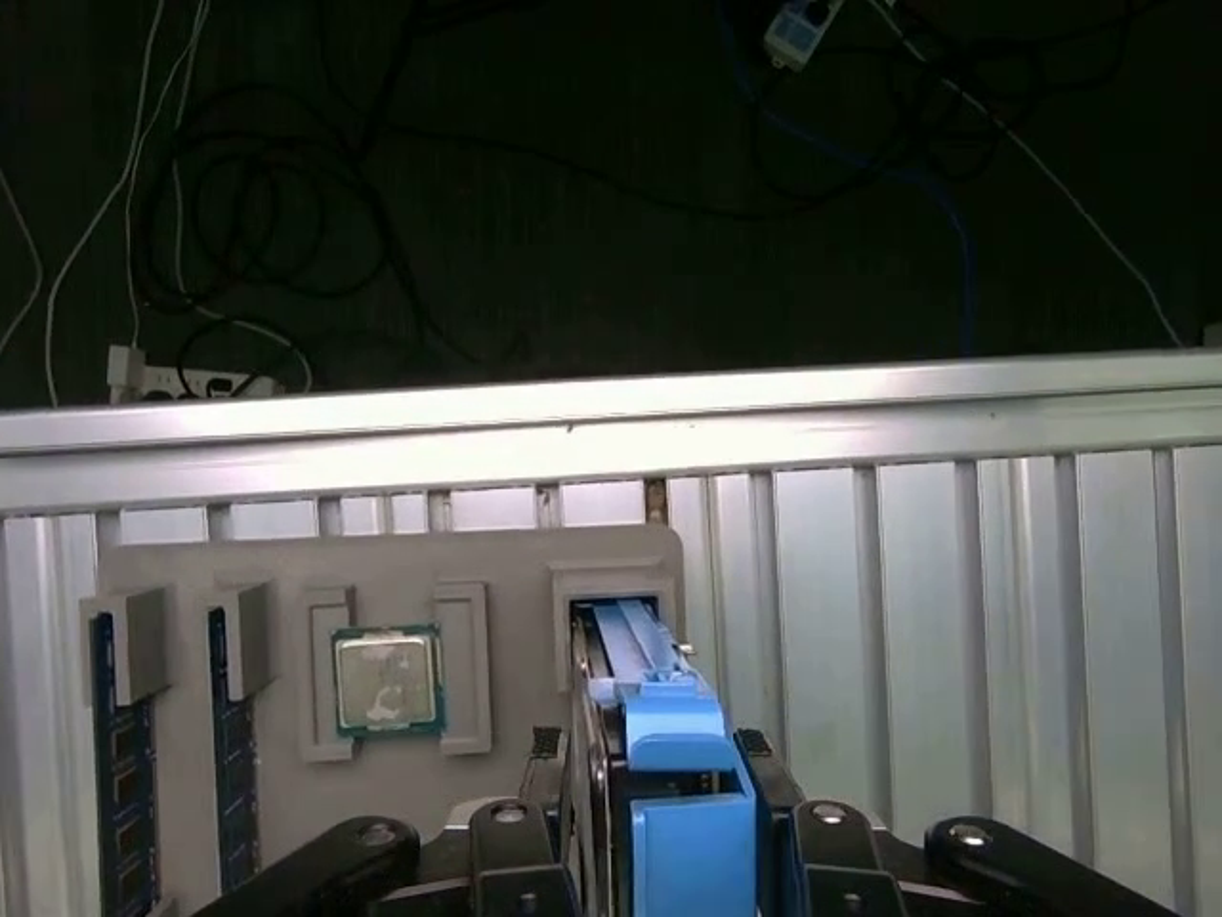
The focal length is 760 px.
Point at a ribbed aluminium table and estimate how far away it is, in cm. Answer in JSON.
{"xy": [955, 575], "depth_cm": 28.8}
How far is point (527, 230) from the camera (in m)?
1.100
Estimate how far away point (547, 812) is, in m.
0.109
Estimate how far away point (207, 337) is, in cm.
108.7
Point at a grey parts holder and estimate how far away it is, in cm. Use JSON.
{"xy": [270, 575], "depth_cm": 26.4}
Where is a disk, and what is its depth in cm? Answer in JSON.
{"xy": [673, 755], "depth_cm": 12.5}
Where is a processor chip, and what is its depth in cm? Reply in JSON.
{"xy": [386, 681], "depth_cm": 25.5}
